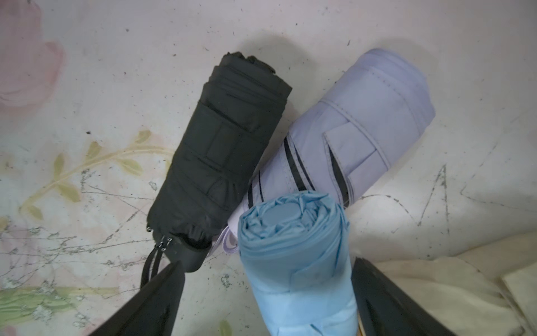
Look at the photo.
Question: Which is the shorter reach from the fingertips, the lilac umbrella near (363, 116) or the black umbrella near (221, 151)?
Answer: Looks like the black umbrella.

Question: lateral/vertical alignment correction for the beige umbrella near (430, 279)
Answer in centimeters.
Answer: Correction is 10.7 centimeters right and 2.9 centimeters down.

Question: offset fingertips→the blue umbrella near (296, 261), gripper frame, all three axes
Answer in centimeters.
Answer: Move 1.3 centimeters right, 1.2 centimeters up and 0.3 centimeters back.

